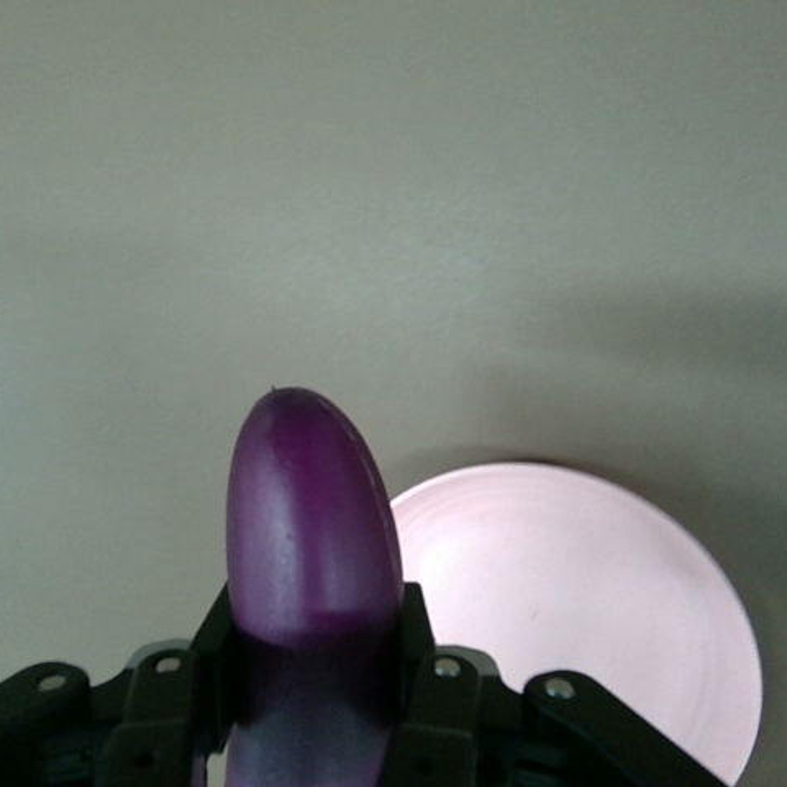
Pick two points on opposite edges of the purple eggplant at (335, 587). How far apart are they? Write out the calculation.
Real size ~ 3.6 cm
Edge pixels: (228, 587), (402, 587)
Apparent size = 402 - 228 = 174 px
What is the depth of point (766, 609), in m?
0.285
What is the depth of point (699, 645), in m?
0.283
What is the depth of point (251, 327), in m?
0.352
